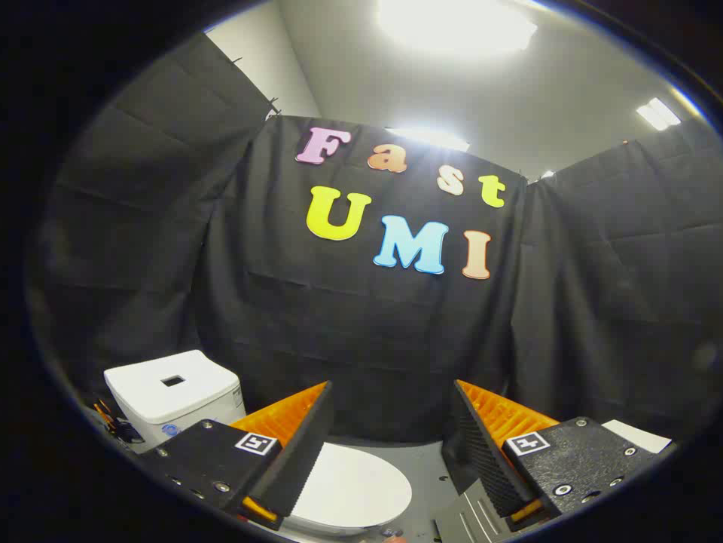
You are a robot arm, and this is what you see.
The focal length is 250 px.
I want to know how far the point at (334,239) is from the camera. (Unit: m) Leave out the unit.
1.271
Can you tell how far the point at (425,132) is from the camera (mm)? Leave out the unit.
2890
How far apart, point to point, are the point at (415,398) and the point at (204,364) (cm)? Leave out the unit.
102.2
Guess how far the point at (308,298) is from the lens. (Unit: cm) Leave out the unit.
118.8
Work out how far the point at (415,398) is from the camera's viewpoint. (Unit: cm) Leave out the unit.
110.4
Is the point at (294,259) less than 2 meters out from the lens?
yes
